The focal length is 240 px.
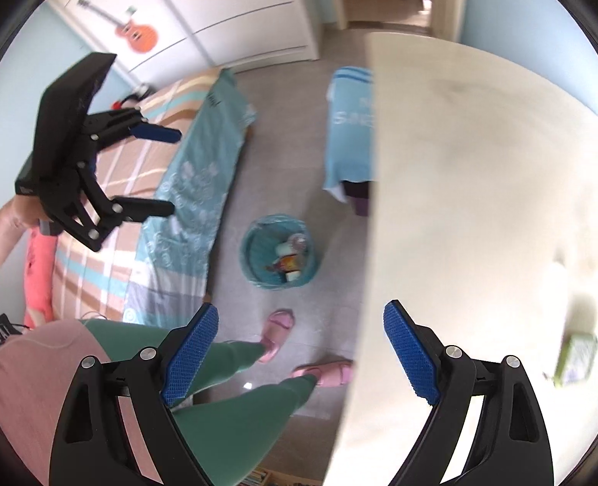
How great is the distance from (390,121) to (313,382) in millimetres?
833

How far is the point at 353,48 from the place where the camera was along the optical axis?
1265 millimetres

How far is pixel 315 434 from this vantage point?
764 millimetres

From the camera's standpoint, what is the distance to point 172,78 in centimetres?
152.1

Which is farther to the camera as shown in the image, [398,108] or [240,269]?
[240,269]

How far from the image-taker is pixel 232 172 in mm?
1032

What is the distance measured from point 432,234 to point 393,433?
0.198 metres

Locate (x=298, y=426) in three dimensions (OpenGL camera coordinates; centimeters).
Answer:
(-0.4, -79.1, -79.3)

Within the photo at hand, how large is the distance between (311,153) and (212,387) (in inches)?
48.73

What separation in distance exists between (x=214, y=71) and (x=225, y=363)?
3.848 ft

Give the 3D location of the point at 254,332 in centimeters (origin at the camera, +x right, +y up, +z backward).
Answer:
(-19.0, -38.2, -94.9)

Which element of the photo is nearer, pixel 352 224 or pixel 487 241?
pixel 487 241

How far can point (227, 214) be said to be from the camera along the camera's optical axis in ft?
3.672

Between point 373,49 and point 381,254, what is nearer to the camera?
point 381,254

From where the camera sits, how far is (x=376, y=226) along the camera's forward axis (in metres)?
0.211

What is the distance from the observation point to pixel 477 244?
0.181 meters

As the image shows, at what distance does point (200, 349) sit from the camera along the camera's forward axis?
8.5cm
